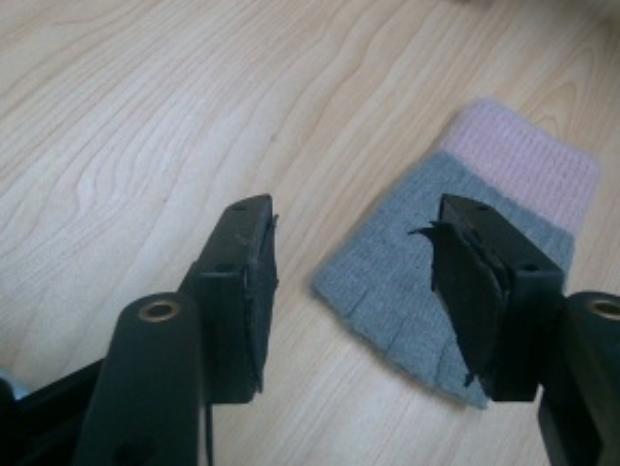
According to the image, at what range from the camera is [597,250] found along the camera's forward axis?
0.249 metres

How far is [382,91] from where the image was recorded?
26.1 centimetres

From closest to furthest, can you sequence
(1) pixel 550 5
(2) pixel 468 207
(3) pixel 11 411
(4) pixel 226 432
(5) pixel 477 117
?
(3) pixel 11 411
(2) pixel 468 207
(4) pixel 226 432
(5) pixel 477 117
(1) pixel 550 5

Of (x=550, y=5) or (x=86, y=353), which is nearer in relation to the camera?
(x=86, y=353)

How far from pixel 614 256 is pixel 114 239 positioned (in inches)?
10.09

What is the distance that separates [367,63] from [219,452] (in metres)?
0.213

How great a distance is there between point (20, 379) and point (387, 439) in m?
0.145

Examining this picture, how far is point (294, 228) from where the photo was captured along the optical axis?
21.9 cm

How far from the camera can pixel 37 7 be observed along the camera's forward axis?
237 mm

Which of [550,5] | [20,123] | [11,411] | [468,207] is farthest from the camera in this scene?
[550,5]

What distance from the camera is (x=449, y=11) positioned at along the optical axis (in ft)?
0.974

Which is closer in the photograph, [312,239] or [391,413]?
[391,413]

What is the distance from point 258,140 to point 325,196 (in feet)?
0.142

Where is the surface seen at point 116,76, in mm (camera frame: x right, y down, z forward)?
(-94, -77, 232)

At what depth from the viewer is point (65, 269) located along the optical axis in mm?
193

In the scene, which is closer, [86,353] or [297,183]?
[86,353]

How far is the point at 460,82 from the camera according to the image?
0.904 ft

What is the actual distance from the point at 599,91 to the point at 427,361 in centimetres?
22.4

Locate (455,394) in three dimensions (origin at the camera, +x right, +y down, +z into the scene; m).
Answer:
(0.062, 0.069, 0.195)

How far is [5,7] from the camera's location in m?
0.234

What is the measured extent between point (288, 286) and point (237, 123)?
0.286 ft

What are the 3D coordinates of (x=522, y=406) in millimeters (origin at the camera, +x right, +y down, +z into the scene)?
(97, 80, 208)

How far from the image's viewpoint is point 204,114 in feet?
0.765
